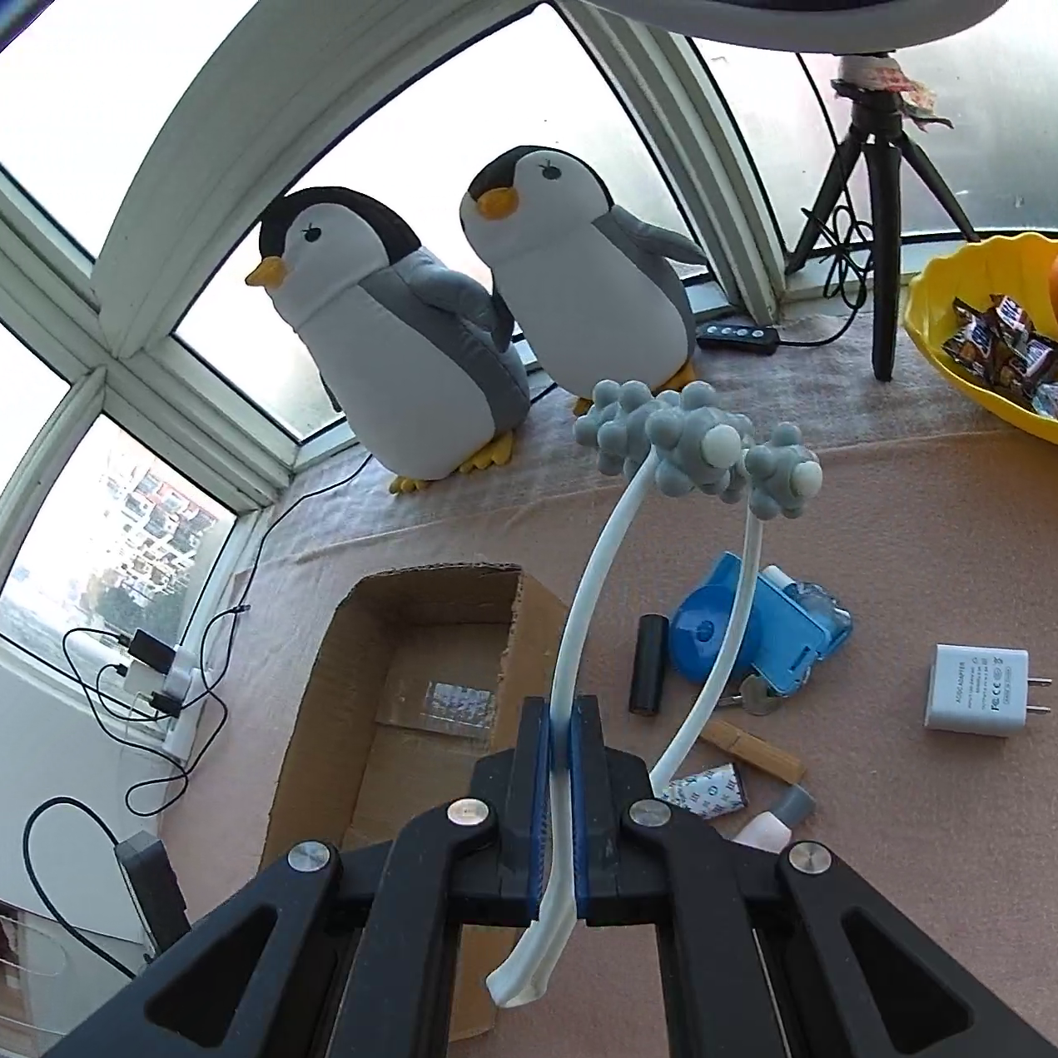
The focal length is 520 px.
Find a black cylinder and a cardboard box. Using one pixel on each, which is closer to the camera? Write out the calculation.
Black cylinder: pixel (650, 644), depth ≈ 26.3 cm
Cardboard box: pixel (429, 663), depth ≈ 34.9 cm
Compare the depths: 26.3 < 34.9
Closer: black cylinder
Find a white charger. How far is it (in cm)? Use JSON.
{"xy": [979, 685], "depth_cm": 15.7}
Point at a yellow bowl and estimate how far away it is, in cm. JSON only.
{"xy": [932, 320], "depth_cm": 23.3}
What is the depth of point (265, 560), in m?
0.635
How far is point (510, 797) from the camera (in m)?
0.084
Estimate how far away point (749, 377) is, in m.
0.341
